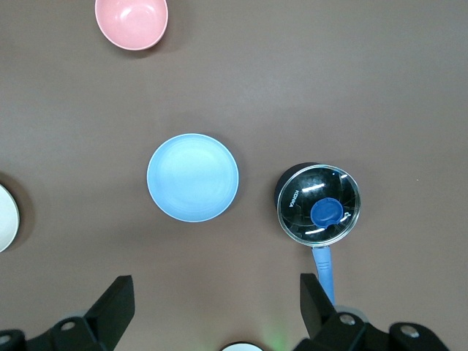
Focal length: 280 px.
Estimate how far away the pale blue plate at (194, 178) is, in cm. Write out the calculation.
Physical size ≈ 20.0 cm
Edge pixels: (146, 177), (238, 177)
Size in the image = 238 - 146 = 92 px
Distance from the camera = focal length * physical size / size in the image = 280 * 20.0 / 92 = 60.9 cm
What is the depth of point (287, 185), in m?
0.560
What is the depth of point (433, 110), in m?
0.622
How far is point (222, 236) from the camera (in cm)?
66.9
